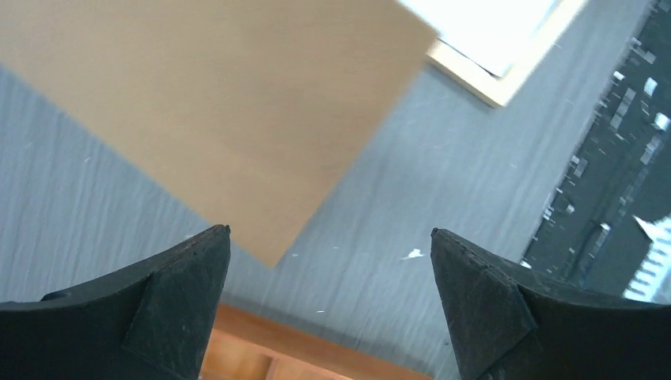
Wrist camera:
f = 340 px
Taken left-right from the claw, the white sheet at [487, 28] is located 143mm right.
Ignoring sideways offset, the white sheet at [487, 28] is ahead of the fingertips along the tool axis by 233mm.
From the fingertips, the distance to the wood strip at [282, 342] comes to 249mm.
